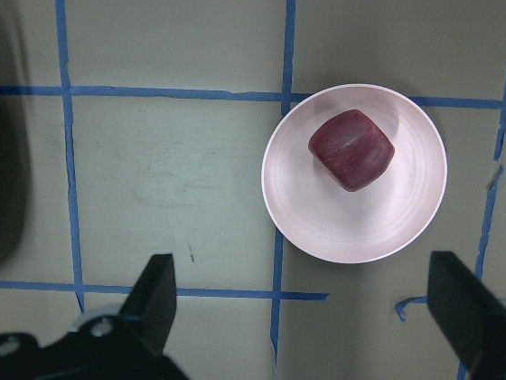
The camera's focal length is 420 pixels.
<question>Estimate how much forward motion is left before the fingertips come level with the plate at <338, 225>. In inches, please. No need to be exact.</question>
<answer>12</answer>
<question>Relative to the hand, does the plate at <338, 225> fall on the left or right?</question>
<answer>right</answer>
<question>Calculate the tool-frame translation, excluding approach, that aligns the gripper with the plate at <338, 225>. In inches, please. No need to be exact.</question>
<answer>2 to the right, 4 down</answer>
